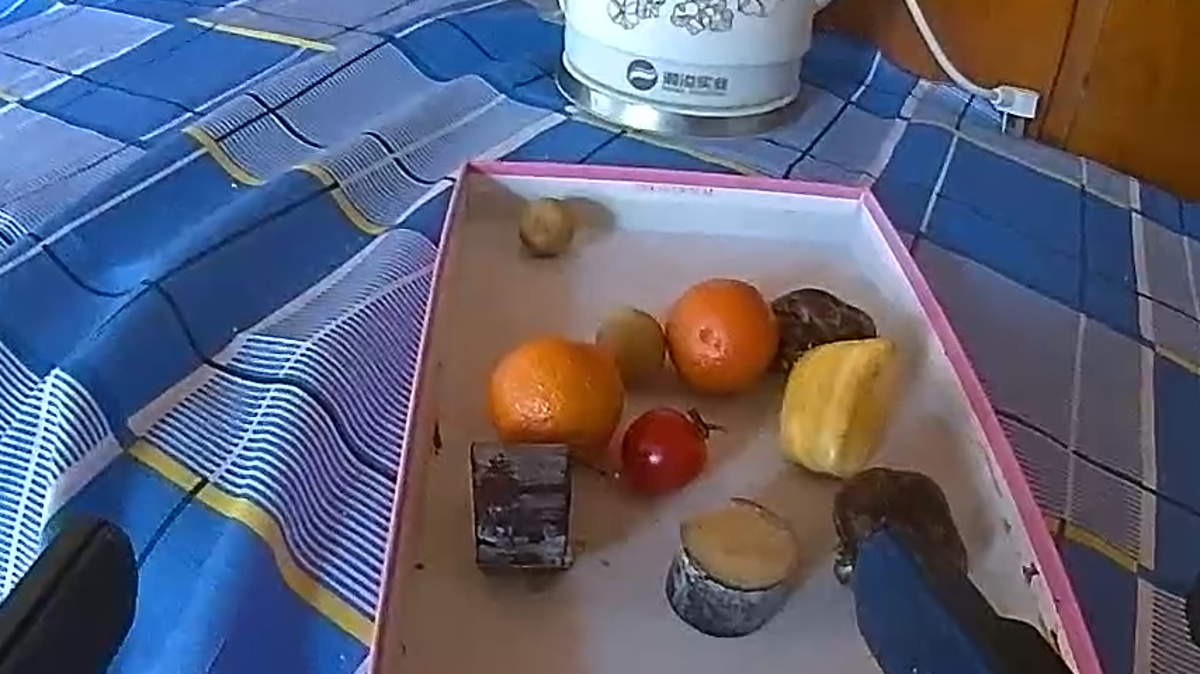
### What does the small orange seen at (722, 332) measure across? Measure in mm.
39

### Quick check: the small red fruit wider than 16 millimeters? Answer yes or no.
Yes

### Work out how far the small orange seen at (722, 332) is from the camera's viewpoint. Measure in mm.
283

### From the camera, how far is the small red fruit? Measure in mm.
251

